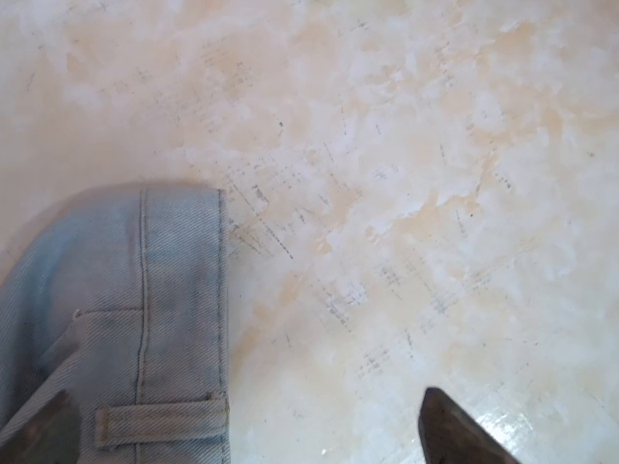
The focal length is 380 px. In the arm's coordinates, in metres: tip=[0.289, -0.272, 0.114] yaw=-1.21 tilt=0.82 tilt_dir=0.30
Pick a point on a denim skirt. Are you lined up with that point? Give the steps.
Denim skirt: pixel (123, 327)
Where the gripper would land, going straight down: (240, 371)
Offset right in the picture ~ -0.052 m
Offset up in the picture ~ 0.020 m
Picture right, in the arm's axes = (cos(yaw), sin(yaw)) = (cos(-1.21), sin(-1.21)) = (0.353, -0.936)
Picture up, in the arm's axes = (-sin(yaw), cos(yaw)) = (0.936, 0.353)
Move = offset right * picture right + offset up * picture up = -0.052 * (0.353, -0.936) + 0.020 * (0.936, 0.353) = (0.000, 0.056) m
New position = tip + move = (0.289, -0.272) + (0.000, 0.056) = (0.289, -0.216) m
Length of the move = sqrt(0.000**2 + 0.056**2) = 0.056 m
Lined up (within 0.02 m)? 0.056 >= 0.02, so no
